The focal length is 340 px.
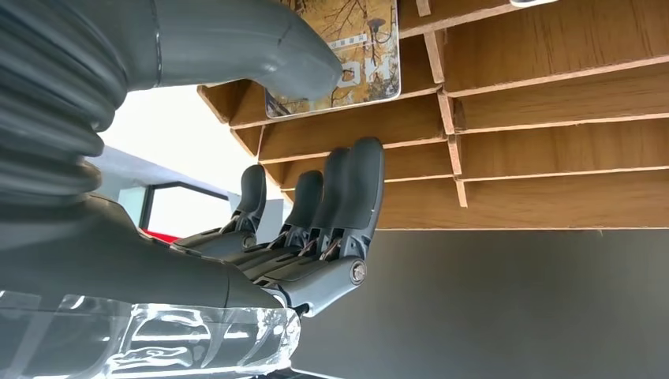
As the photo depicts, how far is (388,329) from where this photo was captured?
0.799 ft

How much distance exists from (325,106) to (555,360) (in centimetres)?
20.0

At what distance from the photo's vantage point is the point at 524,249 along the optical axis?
0.240m

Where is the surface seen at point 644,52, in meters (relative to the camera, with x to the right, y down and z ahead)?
(0.099, -0.045, 0.107)

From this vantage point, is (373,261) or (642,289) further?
(373,261)

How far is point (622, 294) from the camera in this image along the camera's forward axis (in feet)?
0.668

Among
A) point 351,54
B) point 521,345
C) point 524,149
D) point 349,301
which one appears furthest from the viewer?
point 349,301

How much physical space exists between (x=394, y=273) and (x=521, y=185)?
121 mm

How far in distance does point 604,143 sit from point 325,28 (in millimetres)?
131

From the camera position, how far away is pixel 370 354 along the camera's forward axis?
0.238 metres

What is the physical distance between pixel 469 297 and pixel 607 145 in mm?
131

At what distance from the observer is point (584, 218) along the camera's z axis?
0.165m

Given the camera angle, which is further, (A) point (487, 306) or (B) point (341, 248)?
(A) point (487, 306)

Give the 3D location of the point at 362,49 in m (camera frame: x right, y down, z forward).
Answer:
(0.010, -0.050, 0.117)

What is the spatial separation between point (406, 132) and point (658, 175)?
0.400 ft

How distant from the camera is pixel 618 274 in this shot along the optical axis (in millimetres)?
210

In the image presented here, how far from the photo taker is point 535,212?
173 millimetres

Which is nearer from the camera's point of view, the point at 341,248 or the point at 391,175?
the point at 341,248

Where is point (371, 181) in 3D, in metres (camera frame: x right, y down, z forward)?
(0.016, -0.005, 0.141)

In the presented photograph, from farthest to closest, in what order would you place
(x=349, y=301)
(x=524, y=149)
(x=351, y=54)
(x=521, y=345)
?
(x=349, y=301) → (x=521, y=345) → (x=524, y=149) → (x=351, y=54)

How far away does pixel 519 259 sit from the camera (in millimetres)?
238

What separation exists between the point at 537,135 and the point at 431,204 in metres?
0.063

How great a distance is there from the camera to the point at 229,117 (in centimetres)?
17.3
